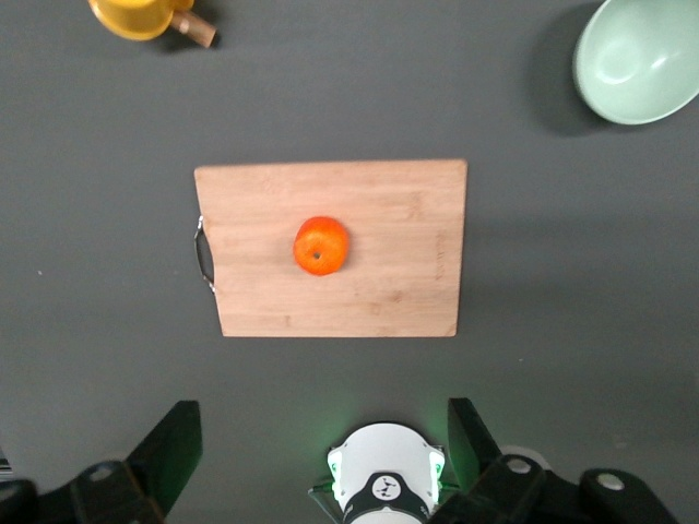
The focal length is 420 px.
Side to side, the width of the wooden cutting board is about 33 centimeters.
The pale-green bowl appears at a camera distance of 45 centimeters.
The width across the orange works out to 6 centimeters.
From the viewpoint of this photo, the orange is 49 centimeters away.
